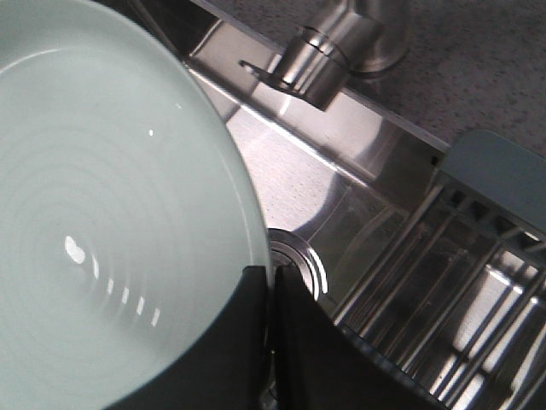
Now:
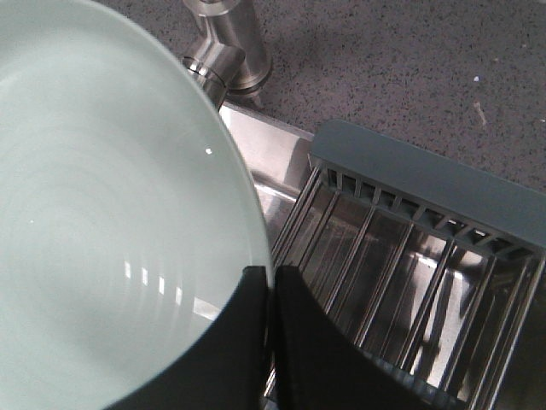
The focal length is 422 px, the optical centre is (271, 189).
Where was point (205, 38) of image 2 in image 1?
[337, 4]
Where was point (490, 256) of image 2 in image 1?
out of view
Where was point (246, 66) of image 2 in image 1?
[379, 44]
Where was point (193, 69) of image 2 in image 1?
[314, 44]
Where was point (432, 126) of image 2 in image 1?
out of view
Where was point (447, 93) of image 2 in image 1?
out of view
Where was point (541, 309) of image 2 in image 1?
out of view
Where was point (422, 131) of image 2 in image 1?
out of view
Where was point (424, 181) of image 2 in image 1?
out of view
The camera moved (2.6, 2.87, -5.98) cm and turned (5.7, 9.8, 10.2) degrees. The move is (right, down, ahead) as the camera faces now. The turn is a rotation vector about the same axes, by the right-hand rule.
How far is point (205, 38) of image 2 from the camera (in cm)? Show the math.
Same point in image 1: (337, 4)
Lens distortion: small
Without the rotation = (337, 4) rotated by (-5.7, -9.8, -10.2) degrees = (235, 51)
Shift in x = 235 - 205 = 30 px
Pixels from centre = 235 - 271 = -36 px
Depth = (focal length × move right - pixels from centre × move ahead) / shift = (422 × 2.6 - (-36) × (-5.98)) / 30 = (1097.2 - 215.28) / 30 = 881.92 / 30 = 29.4 cm
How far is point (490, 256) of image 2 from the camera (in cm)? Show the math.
Same point in image 1: out of view, so can't triangulate
Depth ≈ 31.4 cm
